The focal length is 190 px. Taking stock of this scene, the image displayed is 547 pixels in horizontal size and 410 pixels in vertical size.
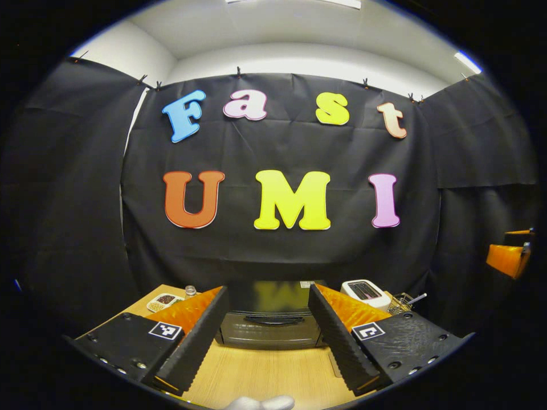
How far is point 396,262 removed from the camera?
2.360 ft

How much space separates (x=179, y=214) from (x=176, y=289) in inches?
15.87

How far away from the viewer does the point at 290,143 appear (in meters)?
0.83

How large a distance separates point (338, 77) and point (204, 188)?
1134 millimetres

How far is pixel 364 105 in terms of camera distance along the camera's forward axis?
0.81 m

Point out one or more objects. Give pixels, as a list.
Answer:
- electric oven (270, 324)

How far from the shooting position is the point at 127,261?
2.187 ft

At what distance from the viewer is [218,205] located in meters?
0.79

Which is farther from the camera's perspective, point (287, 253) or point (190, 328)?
point (287, 253)

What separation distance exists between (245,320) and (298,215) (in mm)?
573

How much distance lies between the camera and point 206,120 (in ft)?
2.63

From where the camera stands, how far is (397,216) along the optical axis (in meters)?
0.75

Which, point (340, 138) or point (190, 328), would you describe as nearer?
point (190, 328)

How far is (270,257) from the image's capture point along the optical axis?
2.537 feet

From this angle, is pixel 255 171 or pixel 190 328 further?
pixel 255 171

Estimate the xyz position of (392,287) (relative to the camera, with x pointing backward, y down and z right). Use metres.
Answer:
(-0.713, 0.492, 0.633)

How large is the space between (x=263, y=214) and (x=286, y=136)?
442mm

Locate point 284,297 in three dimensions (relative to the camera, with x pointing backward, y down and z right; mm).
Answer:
(-420, 275, 28)
